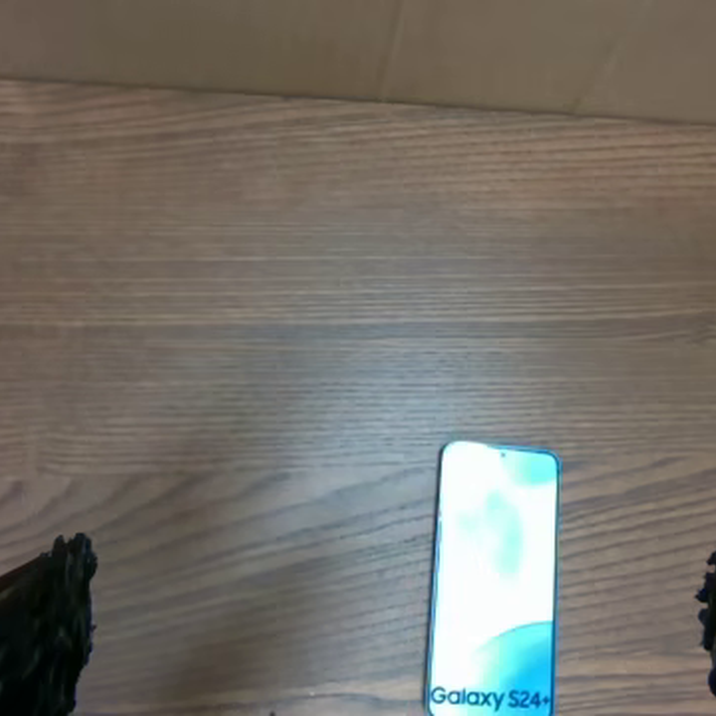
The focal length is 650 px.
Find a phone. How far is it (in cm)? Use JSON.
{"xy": [490, 673], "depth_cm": 37.4}
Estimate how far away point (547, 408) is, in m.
0.43
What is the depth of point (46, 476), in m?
0.36
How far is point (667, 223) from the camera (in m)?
0.48
